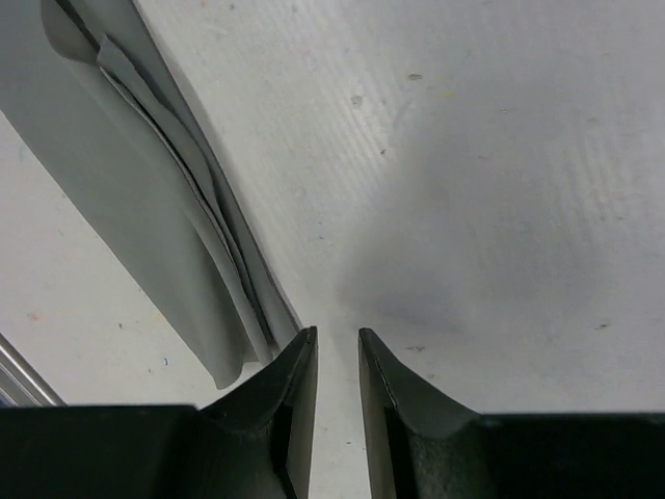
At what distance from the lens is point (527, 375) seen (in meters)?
0.156

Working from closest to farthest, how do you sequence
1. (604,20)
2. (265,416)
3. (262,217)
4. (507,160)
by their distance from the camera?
(265,416), (604,20), (507,160), (262,217)

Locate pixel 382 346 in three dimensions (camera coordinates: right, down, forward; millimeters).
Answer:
(13, 27, 123)

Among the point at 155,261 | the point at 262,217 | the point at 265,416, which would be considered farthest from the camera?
the point at 155,261

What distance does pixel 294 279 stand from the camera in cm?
16.8

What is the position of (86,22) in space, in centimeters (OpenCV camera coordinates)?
(-8.8, -8.1, 13.9)

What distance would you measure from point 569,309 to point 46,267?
0.251m

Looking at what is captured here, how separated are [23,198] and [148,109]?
0.103 meters

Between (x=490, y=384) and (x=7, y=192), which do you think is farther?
(x=7, y=192)

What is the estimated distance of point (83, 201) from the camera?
0.184 metres

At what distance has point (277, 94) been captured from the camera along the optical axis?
0.435 ft

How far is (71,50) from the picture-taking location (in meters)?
0.144

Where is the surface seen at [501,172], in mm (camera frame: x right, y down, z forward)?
(49, -25, 123)

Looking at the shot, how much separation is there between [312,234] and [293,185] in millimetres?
20

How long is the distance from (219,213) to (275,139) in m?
0.039

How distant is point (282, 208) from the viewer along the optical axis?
15.3cm

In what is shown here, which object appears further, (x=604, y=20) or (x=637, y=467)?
(x=604, y=20)

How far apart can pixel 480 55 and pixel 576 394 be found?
0.127 meters

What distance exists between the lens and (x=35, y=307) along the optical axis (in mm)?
240

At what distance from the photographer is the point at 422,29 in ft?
0.366

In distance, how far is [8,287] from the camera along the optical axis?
9.41 inches

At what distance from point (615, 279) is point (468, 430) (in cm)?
11.8

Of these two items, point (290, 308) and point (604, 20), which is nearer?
point (604, 20)
